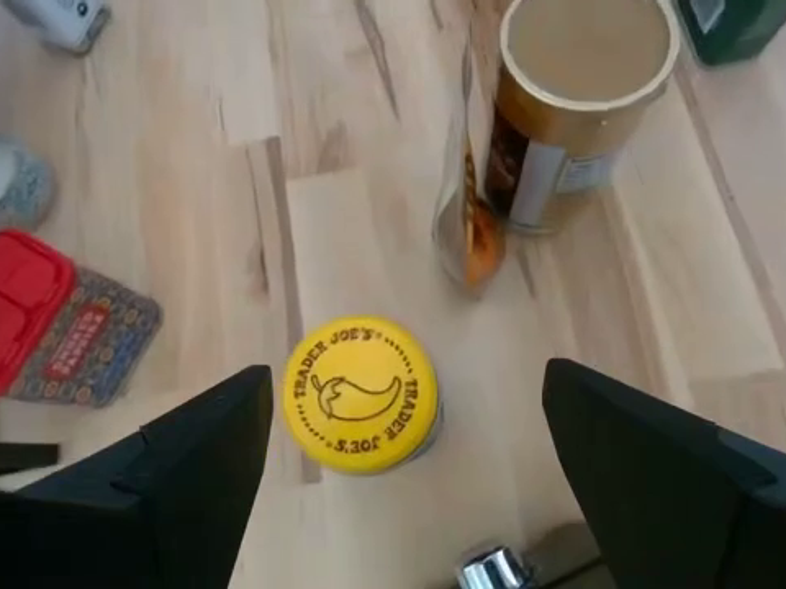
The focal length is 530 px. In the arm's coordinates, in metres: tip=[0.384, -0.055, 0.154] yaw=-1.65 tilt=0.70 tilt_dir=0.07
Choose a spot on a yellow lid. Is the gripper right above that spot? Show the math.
Yellow lid: pixel (361, 391)
Spot straight below the gripper: (419, 419)
Error right in the image ≈ -0.017 m
Error up in the image ≈ 0.009 m
Image right, in the arm's axes = (cos(yaw), sin(yaw)) = (cos(-1.65), sin(-1.65)) = (-0.079, -0.997)
Image up, in the arm's axes = (-sin(yaw), cos(yaw)) = (0.997, -0.079)
Move = error right × image right + error up × image up = -0.017 × (-0.079, -0.997) + 0.009 × (0.997, -0.079) = (0.010, 0.016) m
Target = tip + move = (0.384, -0.055) + (0.010, 0.016) = (0.394, -0.039) m
Distance to move = √(0.010² + 0.016²) = 0.019 m
Lined up (within 0.02 m)? 0.019 < 0.02, so yes
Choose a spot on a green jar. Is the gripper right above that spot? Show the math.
Green jar: pixel (731, 25)
Spot straight below the gripper: (419, 419)
Error right in the image ≈ 0.160 m
Error up in the image ≈ 0.195 m
Image right, in the arm's axes = (cos(yaw), sin(yaw)) = (cos(-1.65), sin(-1.65)) = (-0.079, -0.997)
Image up, in the arm's axes = (-sin(yaw), cos(yaw)) = (0.997, -0.079)
Move = error right × image right + error up × image up = 0.160 × (-0.079, -0.997) + 0.195 × (0.997, -0.079) = (0.182, -0.175) m
Target = tip + move = (0.384, -0.055) + (0.182, -0.175) = (0.566, -0.230) m
Distance to move = √(0.182² + (-0.175)²) = 0.252 m
Lined up (within 0.02 m)? 0.252 ≥ 0.02, so no
